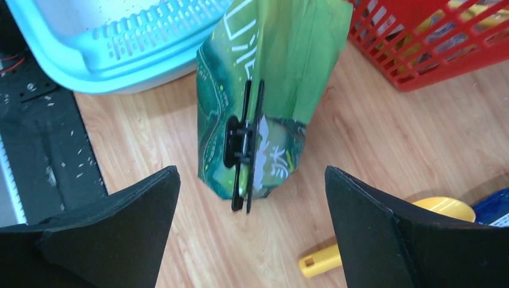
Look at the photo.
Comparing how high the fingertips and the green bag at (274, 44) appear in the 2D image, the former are lower.
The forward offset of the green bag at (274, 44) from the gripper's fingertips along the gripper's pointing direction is 10.7 centimeters.
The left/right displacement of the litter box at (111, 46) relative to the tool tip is 15.8 centimeters to the left.
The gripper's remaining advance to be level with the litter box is 19.4 centimeters.
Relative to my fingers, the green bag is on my right.
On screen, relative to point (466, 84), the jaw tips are lower.
